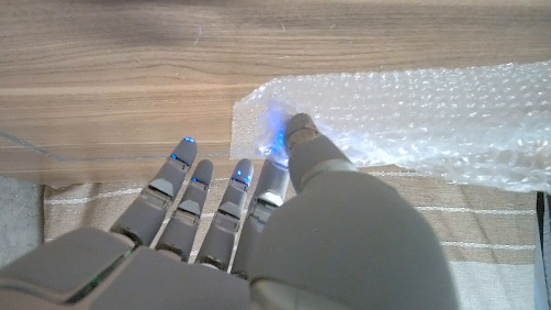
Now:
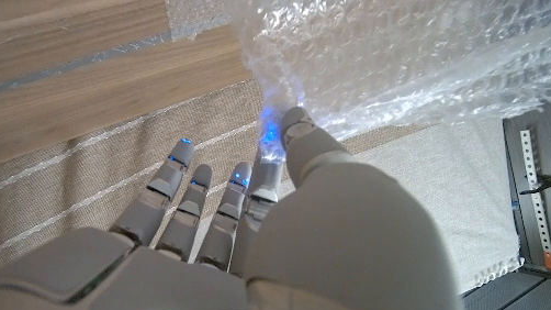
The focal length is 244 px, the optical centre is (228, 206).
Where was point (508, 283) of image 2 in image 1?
out of view
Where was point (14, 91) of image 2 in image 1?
[137, 159]
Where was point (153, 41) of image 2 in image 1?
[221, 153]
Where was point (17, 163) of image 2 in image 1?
[115, 184]
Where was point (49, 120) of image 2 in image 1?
[146, 171]
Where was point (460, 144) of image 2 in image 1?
[480, 285]
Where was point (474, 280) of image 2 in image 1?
out of view
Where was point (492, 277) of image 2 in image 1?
out of view
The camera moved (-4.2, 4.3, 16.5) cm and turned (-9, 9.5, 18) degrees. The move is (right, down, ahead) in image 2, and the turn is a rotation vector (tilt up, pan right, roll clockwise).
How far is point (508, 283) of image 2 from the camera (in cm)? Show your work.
Match in image 1: out of view, so can't triangulate
Estimated depth: about 163.3 cm
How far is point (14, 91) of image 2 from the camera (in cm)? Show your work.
Match in image 1: (137, 159)
Lens distortion: small, but non-square pixels can throw off triangulation
Estimated depth: about 31.5 cm
